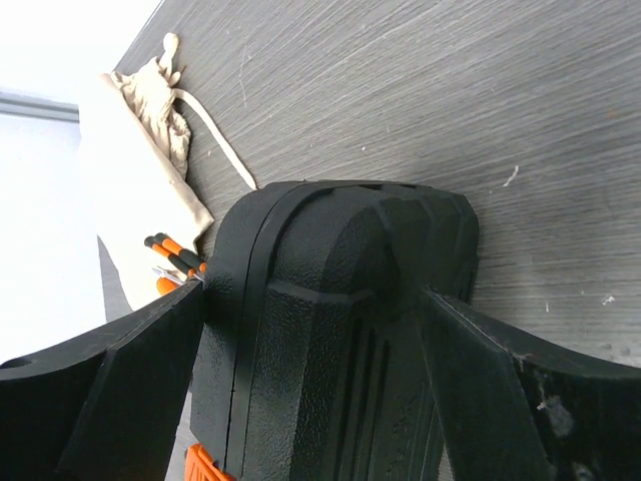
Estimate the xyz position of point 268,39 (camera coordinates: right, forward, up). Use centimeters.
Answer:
(-4.0, 33.7, 17.7)

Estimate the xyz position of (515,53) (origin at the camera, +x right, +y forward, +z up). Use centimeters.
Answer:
(10.1, 19.6, 9.6)

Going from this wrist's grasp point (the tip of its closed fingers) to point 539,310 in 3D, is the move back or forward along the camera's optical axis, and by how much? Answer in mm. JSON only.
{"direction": "forward", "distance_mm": 47}

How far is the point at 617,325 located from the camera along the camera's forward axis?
173 mm

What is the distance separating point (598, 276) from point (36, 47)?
763 millimetres

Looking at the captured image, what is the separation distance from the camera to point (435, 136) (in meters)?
0.23

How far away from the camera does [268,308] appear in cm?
12.4

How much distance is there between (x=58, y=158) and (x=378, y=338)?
2.829 feet

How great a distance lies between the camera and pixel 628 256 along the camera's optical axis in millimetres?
169

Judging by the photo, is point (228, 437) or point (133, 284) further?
point (133, 284)

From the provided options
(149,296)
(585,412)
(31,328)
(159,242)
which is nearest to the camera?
(585,412)

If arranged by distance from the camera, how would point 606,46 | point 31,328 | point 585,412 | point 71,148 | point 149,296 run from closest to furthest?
1. point 585,412
2. point 606,46
3. point 149,296
4. point 31,328
5. point 71,148

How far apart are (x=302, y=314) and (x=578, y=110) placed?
0.16 m

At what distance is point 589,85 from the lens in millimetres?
175

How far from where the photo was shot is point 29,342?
71.4 centimetres

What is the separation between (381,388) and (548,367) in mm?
76

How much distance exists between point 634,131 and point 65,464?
0.22 metres

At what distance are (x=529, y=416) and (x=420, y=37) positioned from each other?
22.5 cm

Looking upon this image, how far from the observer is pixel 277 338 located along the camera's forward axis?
122 millimetres

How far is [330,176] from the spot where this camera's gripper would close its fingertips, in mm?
162

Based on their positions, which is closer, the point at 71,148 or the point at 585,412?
the point at 585,412

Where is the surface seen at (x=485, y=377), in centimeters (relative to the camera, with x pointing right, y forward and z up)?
(4.0, 9.1, -3.1)

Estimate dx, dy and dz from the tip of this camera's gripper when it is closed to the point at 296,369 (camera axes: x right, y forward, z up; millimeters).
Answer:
(-3, -32, -19)

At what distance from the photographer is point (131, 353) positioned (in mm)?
92

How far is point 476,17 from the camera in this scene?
209 millimetres

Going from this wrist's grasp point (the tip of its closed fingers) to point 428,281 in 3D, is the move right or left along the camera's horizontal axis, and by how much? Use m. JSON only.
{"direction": "right", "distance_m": 0.047}
